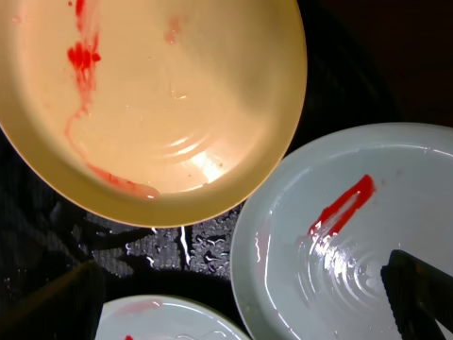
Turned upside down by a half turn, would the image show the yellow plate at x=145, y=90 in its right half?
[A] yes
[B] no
[A] yes
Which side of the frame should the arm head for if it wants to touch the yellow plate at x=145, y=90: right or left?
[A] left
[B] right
[A] left
